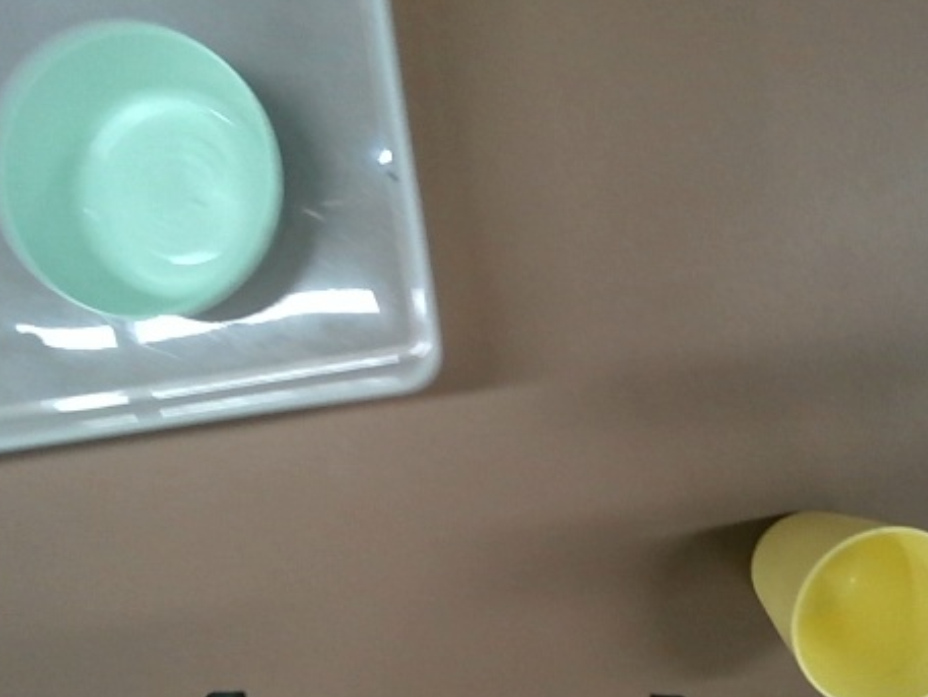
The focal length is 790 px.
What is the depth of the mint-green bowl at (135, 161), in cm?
33.2
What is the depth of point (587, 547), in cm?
38.5
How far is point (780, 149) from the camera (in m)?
0.364
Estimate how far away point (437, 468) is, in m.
0.381
